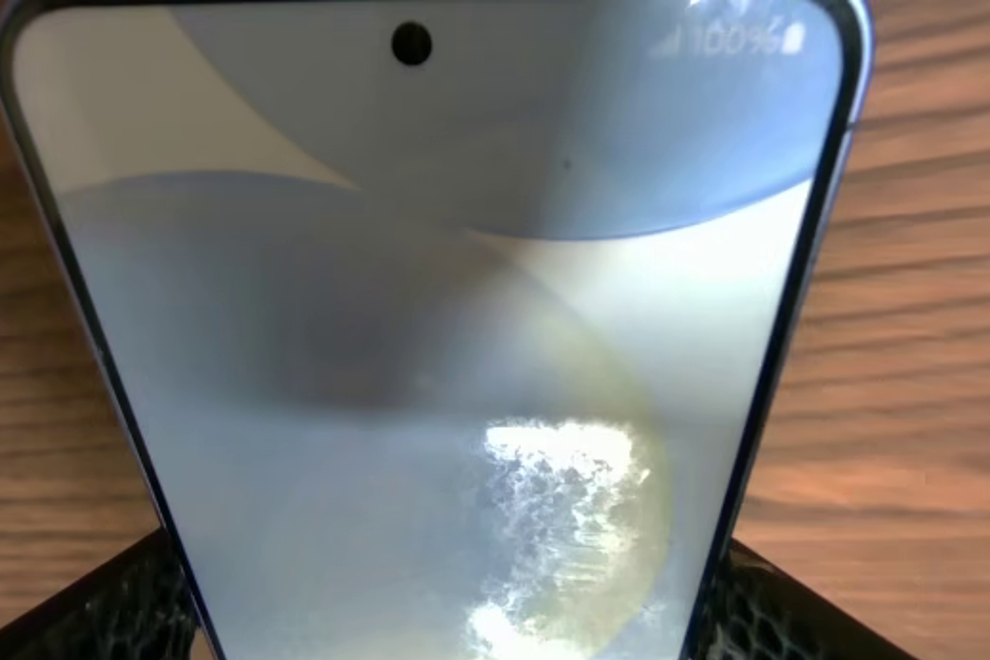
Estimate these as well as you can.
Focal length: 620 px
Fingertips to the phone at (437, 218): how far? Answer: approximately 0.057 m
